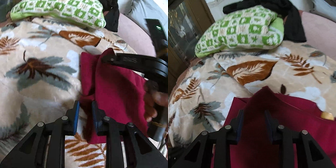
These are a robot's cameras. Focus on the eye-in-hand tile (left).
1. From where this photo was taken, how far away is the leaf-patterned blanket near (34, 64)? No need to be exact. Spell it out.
Fourteen centimetres
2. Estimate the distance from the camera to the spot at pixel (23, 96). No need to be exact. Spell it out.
Eleven centimetres
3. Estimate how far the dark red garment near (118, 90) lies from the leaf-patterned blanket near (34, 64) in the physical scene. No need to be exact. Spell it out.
Nineteen centimetres
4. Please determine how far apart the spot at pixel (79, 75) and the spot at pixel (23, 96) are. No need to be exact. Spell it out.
Thirteen centimetres
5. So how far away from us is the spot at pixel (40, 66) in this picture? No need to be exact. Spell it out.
Fourteen centimetres
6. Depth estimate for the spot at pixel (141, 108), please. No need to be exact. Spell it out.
Sixteen centimetres
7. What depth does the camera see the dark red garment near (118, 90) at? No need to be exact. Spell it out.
Seventeen centimetres
